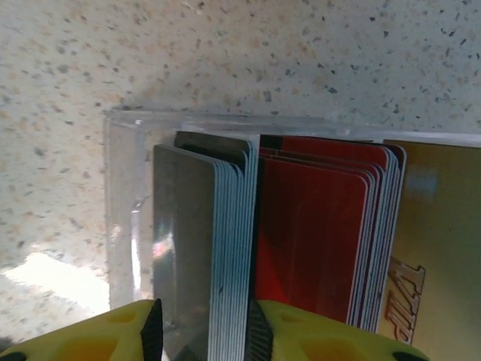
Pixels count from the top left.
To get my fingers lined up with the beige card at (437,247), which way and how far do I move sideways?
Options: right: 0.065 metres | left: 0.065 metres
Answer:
right: 0.065 metres
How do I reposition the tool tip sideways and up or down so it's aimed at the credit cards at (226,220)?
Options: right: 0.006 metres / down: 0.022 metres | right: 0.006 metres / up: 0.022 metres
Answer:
right: 0.006 metres / up: 0.022 metres
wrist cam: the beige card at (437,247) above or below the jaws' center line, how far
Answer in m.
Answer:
Up: 0.015 metres.
